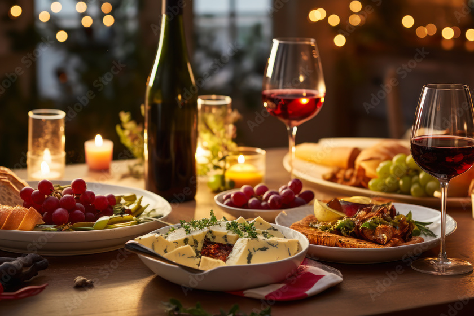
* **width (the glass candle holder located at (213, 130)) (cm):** 6.0
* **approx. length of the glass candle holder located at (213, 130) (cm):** 13.0
